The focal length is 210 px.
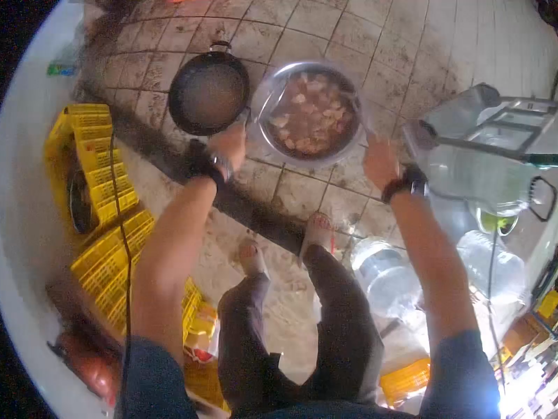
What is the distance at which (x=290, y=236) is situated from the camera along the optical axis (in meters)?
0.970

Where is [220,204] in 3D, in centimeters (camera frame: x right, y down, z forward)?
(-26.0, -2.3, 92.1)

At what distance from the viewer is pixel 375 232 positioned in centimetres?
101.6

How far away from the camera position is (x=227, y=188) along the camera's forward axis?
901 millimetres

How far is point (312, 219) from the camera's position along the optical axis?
91.8 centimetres

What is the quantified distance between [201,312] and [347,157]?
1066 mm

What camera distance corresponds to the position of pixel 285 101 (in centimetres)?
73.7

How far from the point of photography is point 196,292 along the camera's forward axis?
1017 mm

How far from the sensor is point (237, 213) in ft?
3.083

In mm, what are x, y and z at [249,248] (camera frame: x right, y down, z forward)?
(-137, 173, 949)

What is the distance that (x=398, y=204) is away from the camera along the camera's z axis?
1.156 ft

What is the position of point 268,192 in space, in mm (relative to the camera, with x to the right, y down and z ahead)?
(-44, -74, 917)

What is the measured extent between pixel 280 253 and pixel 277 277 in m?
0.140

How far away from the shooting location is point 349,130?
78.2 centimetres
